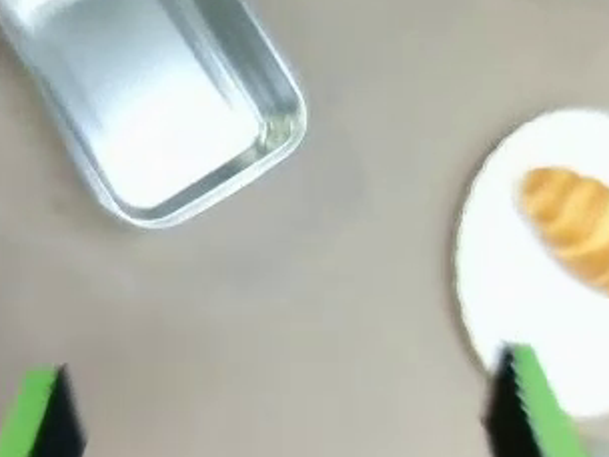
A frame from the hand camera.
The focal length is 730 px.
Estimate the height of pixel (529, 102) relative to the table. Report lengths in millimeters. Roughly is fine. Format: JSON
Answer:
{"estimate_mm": 0}
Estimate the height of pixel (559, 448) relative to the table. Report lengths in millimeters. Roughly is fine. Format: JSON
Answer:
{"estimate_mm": 351}
